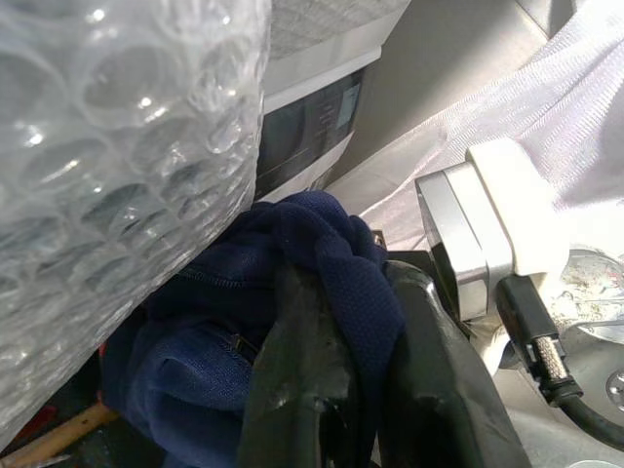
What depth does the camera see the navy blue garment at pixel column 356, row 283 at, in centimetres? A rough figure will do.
approx. 6 cm
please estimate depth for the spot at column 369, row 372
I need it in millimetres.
approx. 60 mm
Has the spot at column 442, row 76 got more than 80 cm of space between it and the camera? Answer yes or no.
no
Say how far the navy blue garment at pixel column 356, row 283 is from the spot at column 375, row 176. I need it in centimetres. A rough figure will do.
approx. 41 cm
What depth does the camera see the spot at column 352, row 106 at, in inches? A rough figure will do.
approx. 14 in
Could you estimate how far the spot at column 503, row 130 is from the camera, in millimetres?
approx. 338 mm
